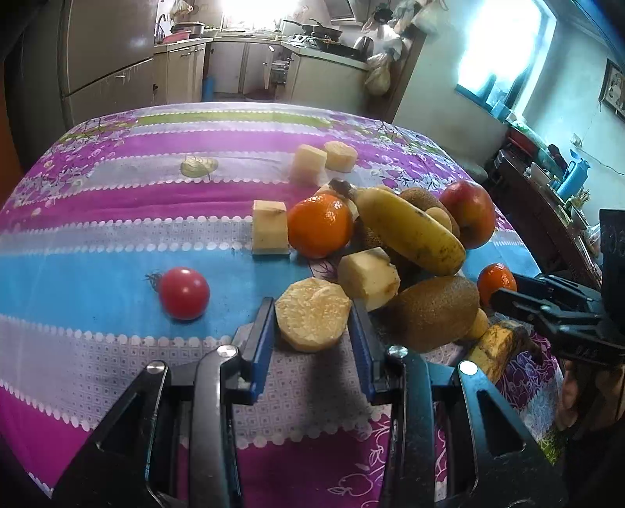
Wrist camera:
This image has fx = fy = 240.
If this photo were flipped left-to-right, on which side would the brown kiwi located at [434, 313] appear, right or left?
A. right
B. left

B

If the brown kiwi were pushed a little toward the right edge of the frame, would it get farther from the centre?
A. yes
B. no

A

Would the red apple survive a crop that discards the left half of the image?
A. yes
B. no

A

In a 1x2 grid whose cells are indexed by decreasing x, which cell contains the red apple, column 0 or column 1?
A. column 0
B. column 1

A

